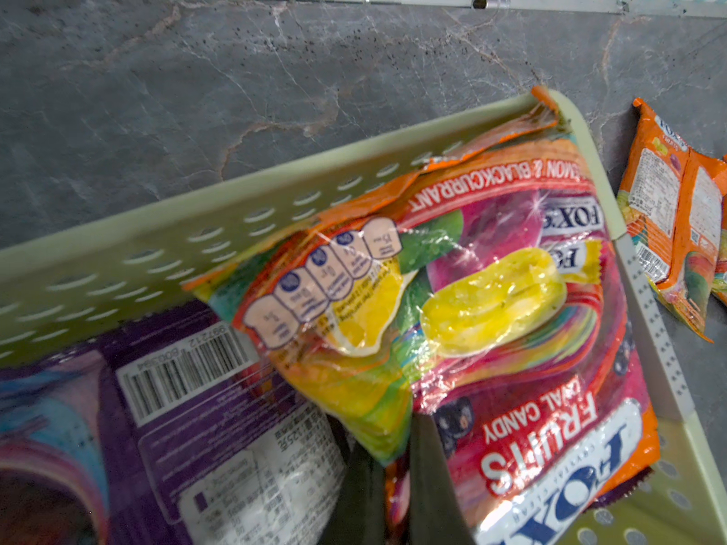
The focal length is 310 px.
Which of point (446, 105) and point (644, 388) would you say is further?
point (446, 105)

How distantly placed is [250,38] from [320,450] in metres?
0.192

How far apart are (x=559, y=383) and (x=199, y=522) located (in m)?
0.116

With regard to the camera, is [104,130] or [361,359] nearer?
[361,359]

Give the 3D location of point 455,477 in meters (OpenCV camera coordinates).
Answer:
(0.028, 0.058, 0.091)

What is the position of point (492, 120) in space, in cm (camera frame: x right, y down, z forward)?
(4.8, -5.2, 10.6)

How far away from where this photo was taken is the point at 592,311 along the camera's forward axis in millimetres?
100

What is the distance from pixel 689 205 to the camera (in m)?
0.241

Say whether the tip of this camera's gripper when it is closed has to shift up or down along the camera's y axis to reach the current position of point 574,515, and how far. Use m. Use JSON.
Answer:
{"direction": "down", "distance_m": 0.032}

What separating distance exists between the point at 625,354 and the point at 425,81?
18.4 centimetres

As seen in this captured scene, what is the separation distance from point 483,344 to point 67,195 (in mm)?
176

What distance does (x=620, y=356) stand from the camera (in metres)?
0.104

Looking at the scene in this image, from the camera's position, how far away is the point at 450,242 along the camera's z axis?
9.1 cm

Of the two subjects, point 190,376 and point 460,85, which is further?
point 460,85

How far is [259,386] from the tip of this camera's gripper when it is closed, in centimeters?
4.7

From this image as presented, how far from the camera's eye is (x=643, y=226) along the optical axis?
22.0cm

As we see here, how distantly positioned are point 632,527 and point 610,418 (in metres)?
0.094

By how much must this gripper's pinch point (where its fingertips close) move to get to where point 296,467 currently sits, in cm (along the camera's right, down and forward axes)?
(-3.1, 1.3, 1.1)

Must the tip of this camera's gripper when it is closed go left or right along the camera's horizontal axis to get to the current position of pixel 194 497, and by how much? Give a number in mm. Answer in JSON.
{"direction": "left", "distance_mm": 57}

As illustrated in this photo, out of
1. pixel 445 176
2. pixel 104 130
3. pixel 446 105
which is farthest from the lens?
pixel 446 105

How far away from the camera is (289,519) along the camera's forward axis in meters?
0.103

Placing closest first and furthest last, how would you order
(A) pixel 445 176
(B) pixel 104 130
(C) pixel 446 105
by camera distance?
(A) pixel 445 176
(B) pixel 104 130
(C) pixel 446 105

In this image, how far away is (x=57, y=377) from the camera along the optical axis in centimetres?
9.3

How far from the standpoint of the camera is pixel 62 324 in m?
0.097

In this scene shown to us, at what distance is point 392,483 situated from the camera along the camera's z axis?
0.078 metres

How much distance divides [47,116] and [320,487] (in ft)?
0.592

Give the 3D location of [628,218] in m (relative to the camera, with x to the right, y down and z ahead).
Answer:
(0.210, -0.040, 0.221)
